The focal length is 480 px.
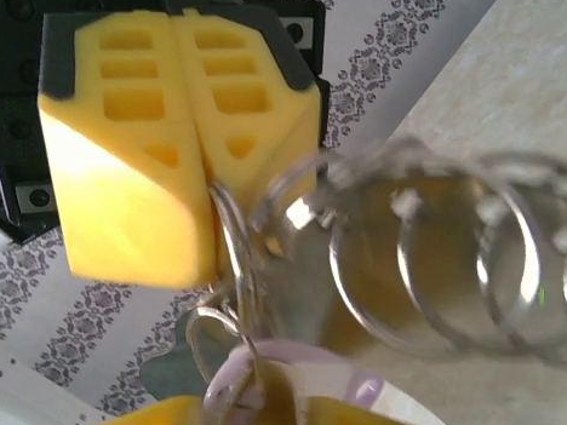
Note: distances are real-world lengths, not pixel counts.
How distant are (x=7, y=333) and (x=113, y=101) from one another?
826 mm

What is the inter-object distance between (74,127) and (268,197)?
33 millimetres

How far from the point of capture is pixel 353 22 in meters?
0.694

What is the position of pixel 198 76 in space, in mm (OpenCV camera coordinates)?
(-16, -26, 92)

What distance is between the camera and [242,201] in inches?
2.85

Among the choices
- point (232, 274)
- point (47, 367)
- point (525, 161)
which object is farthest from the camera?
point (47, 367)

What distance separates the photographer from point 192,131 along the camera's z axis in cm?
7.8

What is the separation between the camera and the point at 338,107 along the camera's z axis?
730 mm

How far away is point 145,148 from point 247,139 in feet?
0.056

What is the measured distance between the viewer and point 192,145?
0.075m

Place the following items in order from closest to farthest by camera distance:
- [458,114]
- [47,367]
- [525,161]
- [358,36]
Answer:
[525,161] < [458,114] < [358,36] < [47,367]

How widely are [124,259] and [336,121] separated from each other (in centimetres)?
68.0

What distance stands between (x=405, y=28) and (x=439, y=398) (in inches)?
20.94

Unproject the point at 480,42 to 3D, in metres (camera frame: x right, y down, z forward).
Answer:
(0.252, -0.217, 0.641)

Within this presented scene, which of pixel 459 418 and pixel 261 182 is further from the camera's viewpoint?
pixel 459 418

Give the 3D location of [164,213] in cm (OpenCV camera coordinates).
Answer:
(-1.8, 0.0, 7.1)

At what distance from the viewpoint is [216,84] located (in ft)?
0.298

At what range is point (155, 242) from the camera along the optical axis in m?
0.075

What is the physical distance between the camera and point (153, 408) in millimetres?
81

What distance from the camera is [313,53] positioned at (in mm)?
156

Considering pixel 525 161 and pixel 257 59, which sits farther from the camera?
pixel 525 161
